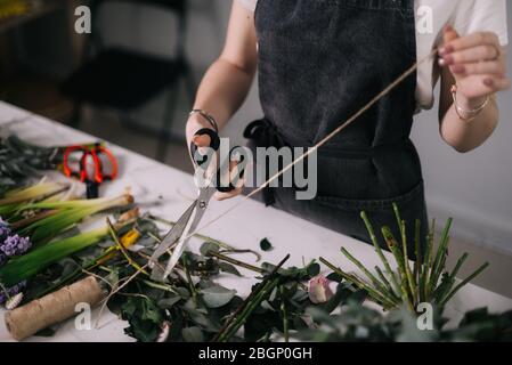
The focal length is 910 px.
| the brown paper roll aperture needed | 0.04m |
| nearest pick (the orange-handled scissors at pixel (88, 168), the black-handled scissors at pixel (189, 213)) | the black-handled scissors |
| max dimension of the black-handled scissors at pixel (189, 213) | 0.24m |
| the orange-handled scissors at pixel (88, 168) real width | 0.10m |
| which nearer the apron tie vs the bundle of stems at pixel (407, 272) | the bundle of stems |
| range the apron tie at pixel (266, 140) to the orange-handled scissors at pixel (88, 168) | 0.33m |
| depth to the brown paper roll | 1.32m |
